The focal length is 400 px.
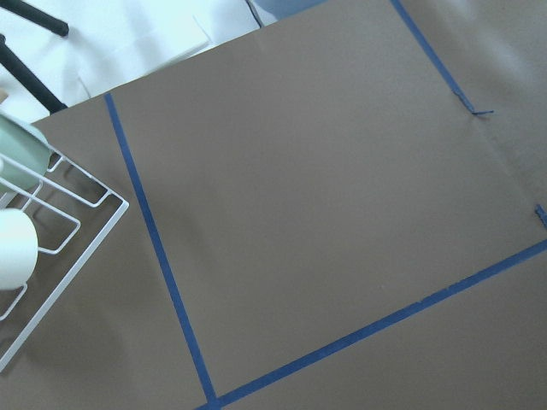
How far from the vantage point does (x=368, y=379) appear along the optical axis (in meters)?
0.392

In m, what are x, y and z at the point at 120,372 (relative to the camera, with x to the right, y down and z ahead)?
(-0.158, 0.170, 0.407)

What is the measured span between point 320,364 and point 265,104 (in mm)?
304

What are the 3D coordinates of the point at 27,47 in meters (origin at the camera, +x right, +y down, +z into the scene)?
(-0.669, -0.435, 1.074)

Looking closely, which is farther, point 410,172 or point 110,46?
point 110,46

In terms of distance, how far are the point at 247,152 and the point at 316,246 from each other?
0.139m

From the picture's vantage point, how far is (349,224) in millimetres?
438

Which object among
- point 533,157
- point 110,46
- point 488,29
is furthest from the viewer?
point 110,46

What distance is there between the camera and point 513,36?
0.497 m

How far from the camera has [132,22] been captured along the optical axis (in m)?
1.081

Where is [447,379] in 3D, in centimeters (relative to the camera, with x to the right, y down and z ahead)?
(16.9, 16.8, 38.7)

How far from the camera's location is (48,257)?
446 mm

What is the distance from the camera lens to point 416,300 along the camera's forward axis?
410 mm

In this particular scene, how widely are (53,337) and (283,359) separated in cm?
24.5

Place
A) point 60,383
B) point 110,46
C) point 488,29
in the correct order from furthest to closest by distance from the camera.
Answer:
1. point 110,46
2. point 488,29
3. point 60,383

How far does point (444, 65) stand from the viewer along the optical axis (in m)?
0.491

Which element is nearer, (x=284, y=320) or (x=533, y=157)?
(x=284, y=320)

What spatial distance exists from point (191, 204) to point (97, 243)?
0.114 m

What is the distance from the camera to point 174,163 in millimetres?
474

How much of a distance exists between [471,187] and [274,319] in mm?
261

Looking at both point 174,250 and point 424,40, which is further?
point 424,40

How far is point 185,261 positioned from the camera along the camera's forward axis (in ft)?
1.435

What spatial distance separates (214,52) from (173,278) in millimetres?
294
